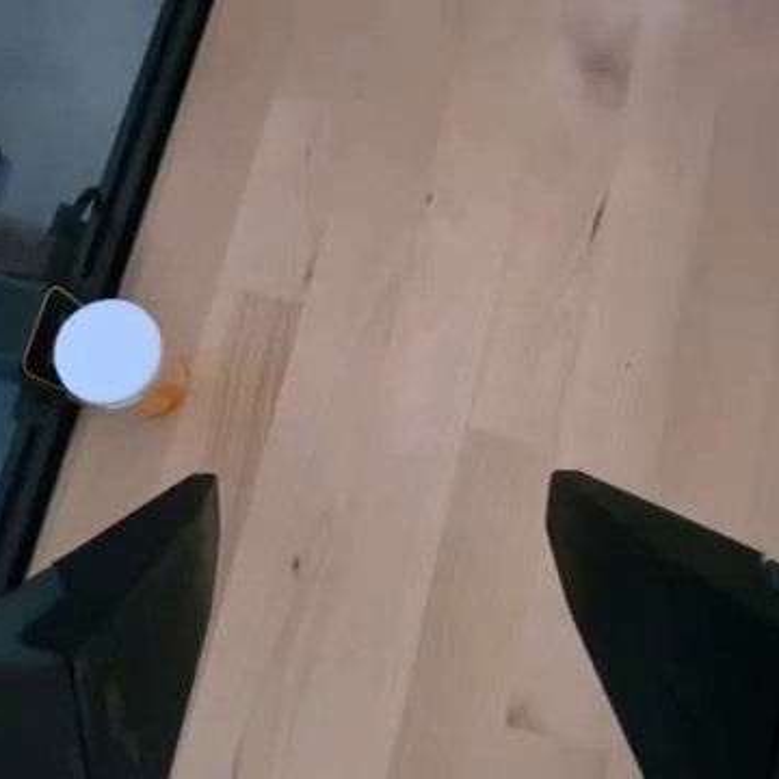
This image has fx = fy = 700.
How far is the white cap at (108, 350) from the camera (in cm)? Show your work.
Actual size: about 4.6 cm
Edge pixels: (108, 299), (108, 407)
Size in pixels = 407 - 299 = 108 px
Distance from the camera = focal length * actual size / size in pixels = 700 * 4.6 / 108 = 29.8 cm
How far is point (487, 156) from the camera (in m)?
0.376
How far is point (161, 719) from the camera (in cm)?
7.7
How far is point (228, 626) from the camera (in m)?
0.335
